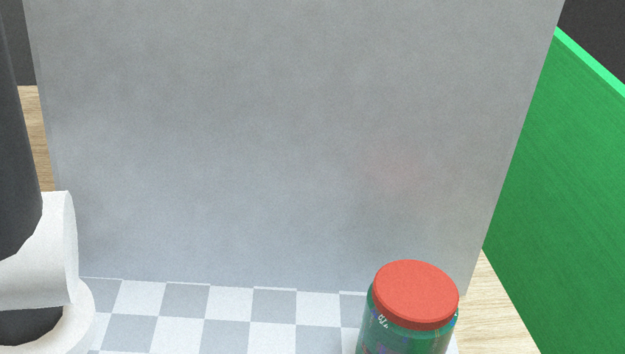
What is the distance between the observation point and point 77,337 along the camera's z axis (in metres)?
0.621

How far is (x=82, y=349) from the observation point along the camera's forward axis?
0.632m

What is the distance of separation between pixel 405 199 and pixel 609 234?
32.2cm

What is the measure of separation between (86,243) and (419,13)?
0.423m

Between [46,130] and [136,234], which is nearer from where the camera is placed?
[46,130]

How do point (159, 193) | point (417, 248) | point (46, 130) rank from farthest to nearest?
point (417, 248)
point (159, 193)
point (46, 130)

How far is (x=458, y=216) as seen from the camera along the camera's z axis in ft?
2.252

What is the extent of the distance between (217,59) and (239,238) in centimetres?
21.2

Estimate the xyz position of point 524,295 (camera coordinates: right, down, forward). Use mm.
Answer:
(338, 189, 1032)

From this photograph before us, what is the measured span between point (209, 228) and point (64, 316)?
166 mm

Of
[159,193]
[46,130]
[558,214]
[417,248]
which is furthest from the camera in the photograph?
[558,214]

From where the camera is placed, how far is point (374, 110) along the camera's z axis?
1.993 feet

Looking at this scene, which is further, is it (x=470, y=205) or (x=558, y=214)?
(x=558, y=214)

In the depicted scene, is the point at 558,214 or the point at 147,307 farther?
the point at 558,214

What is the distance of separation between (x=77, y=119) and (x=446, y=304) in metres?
0.384

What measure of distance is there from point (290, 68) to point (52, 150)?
0.820ft

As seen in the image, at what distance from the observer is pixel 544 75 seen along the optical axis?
37.64 inches

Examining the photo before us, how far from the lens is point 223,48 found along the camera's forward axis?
56.8cm

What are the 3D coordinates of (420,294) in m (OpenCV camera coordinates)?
(0.100, 0.109, 0.602)

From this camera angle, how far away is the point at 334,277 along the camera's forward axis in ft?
2.419

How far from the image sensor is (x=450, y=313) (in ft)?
1.929

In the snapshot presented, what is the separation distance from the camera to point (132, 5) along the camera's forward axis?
54.4 centimetres

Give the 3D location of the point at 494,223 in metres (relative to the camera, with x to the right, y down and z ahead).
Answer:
(0.316, 0.081, 1.121)
